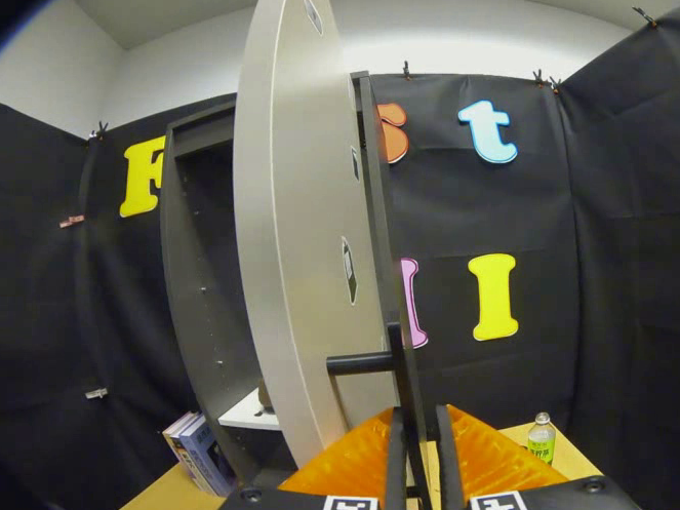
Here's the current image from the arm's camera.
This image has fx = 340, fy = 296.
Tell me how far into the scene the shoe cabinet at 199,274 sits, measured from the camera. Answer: The range from the camera to the shoe cabinet at 199,274 is 56.7 cm.
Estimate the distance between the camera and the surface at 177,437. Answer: The z-distance from the camera to the surface at 177,437 is 56.6 cm.
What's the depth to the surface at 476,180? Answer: Relative to the camera, the surface at 476,180 sits at a depth of 89.0 cm.
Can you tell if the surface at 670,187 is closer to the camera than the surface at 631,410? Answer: yes
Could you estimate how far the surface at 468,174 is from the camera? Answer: The surface at 468,174 lies at roughly 89.3 cm from the camera.
